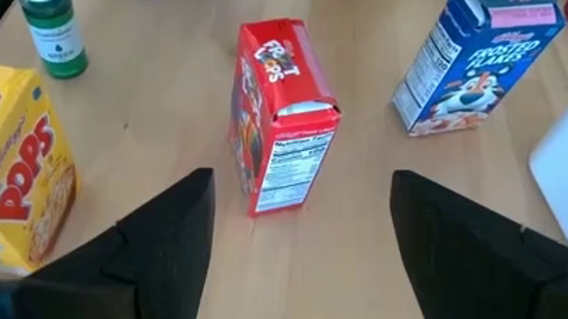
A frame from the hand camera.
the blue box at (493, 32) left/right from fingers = right 14.0 cm
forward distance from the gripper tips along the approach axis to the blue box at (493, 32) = 20.3 cm
